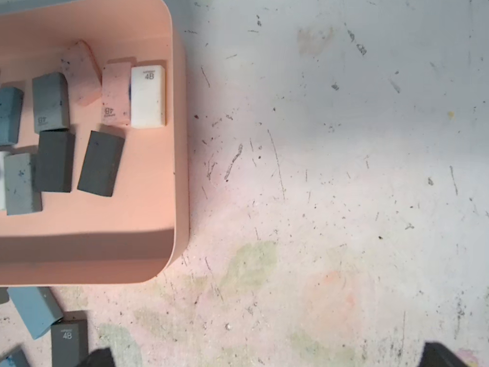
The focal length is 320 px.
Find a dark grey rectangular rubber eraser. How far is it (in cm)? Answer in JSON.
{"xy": [106, 145], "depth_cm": 25.7}
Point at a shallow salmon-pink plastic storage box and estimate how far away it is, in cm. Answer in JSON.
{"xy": [93, 239], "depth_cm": 26.0}
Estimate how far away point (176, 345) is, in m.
0.24
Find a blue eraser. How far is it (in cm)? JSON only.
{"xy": [32, 299], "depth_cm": 25.5}
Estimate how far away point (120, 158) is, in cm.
26.1
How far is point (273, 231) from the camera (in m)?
0.24
